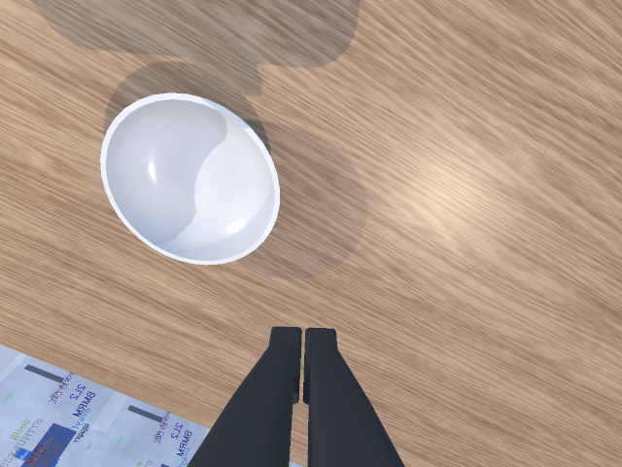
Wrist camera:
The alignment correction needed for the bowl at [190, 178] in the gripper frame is 0.073 m to the left and 0.020 m up.
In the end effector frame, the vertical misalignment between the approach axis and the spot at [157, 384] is 0.177 m down.
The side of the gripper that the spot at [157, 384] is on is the left.
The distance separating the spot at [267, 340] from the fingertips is 0.187 m.
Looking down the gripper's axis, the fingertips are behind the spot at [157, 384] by 0.161 m.
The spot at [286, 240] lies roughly 0.135 m from the fingertips.
